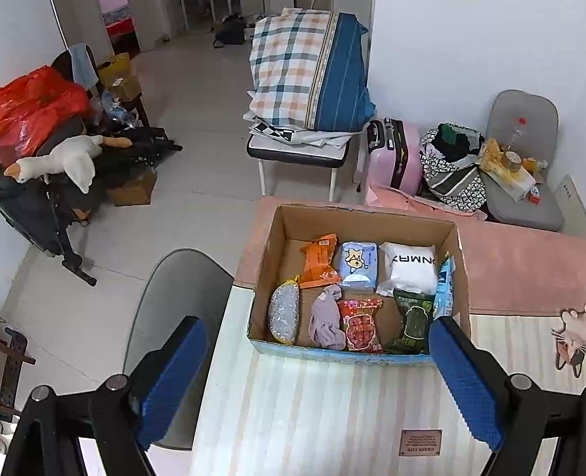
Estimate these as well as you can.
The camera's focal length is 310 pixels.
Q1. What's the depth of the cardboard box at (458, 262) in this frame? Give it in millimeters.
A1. around 471mm

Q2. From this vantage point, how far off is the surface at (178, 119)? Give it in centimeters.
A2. around 217.6cm

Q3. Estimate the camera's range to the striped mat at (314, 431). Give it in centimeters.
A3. around 41.9cm

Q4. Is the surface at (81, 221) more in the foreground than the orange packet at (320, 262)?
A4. nope

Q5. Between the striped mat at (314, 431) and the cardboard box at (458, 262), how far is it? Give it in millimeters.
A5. around 374mm

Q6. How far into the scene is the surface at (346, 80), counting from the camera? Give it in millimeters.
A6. around 1091mm

